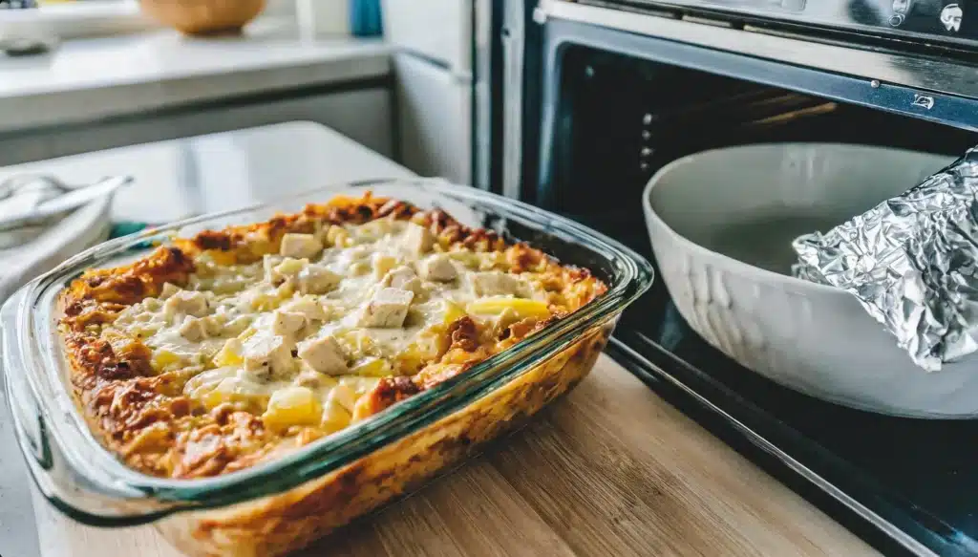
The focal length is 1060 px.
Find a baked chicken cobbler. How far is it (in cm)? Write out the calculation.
Pixel: (294, 327)
Edges: (72, 382), (587, 272)
Size in pixels = √((587 − 72)² + (382 − 272)²) = 527 px
Actual size ≈ 25.0 cm
Depth = focal length × actual size ÷ size in pixels = 1060 × 25.0 ÷ 527 = 50.3 cm
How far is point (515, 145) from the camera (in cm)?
64.8
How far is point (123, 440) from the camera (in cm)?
42.3
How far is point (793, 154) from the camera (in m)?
0.613
